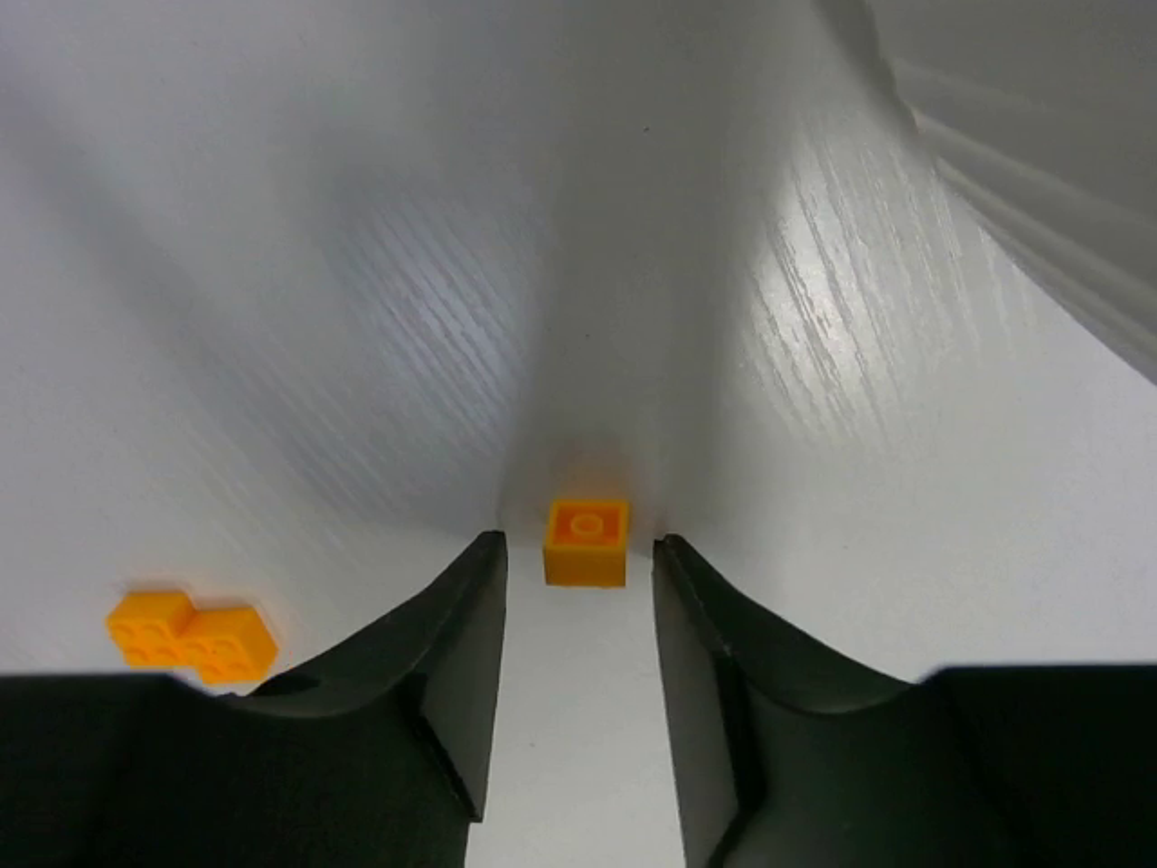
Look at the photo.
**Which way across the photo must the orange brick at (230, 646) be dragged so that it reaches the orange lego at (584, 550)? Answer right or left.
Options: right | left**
right

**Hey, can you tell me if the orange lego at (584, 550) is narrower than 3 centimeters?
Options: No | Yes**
Yes

